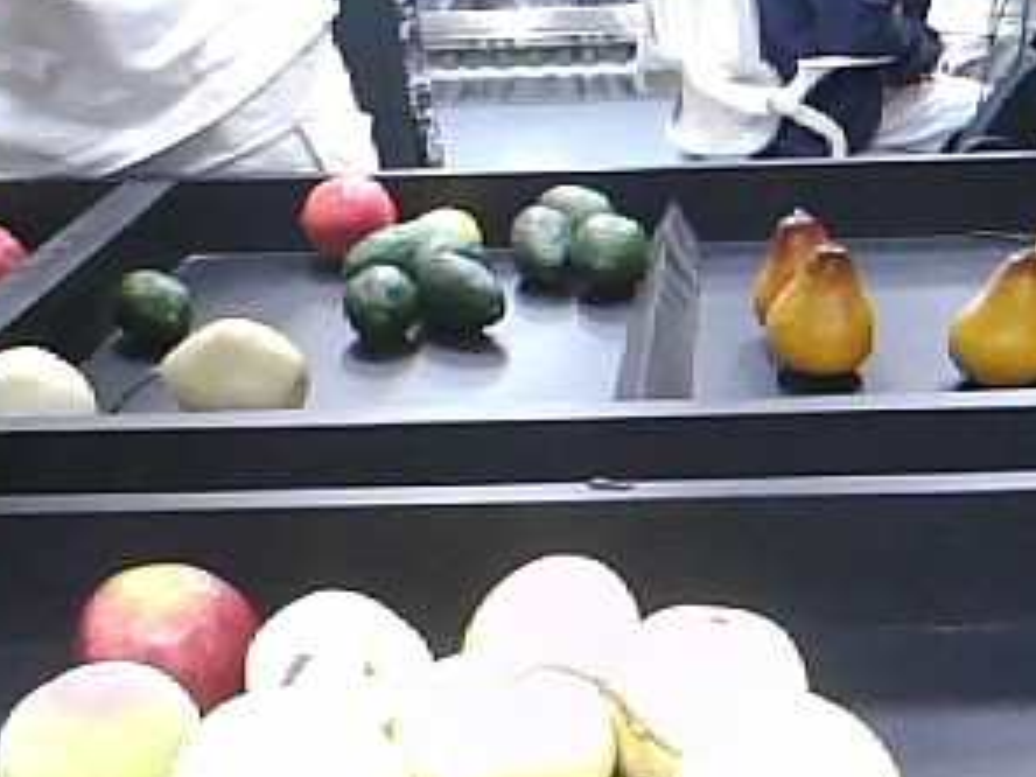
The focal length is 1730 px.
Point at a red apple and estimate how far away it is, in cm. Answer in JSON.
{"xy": [348, 204], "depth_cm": 150.7}
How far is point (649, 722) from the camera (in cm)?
65.0
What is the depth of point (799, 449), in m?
0.92
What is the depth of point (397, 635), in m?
0.70
